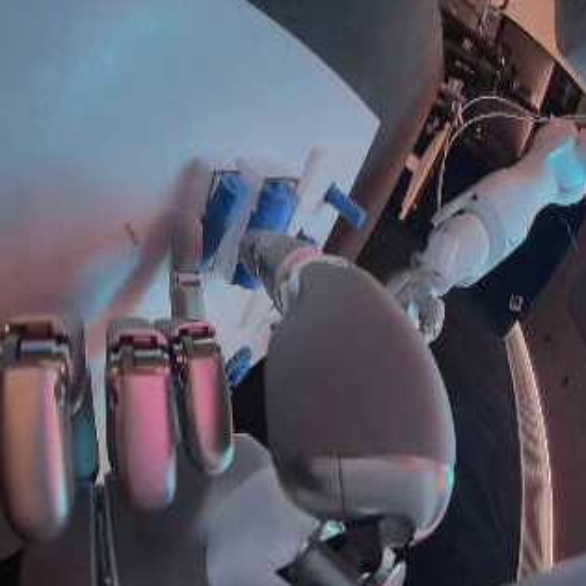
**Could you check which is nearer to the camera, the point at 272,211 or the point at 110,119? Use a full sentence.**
Depth-wise, of the point at 272,211 and the point at 110,119, the nearer is the point at 110,119.

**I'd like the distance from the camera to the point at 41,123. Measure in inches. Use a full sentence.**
By my estimate, the point at 41,123 is 1.8 in from the camera.

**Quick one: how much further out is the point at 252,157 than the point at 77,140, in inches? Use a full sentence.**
Compared with the point at 77,140, the point at 252,157 is farther from the lens by 3.4 in.

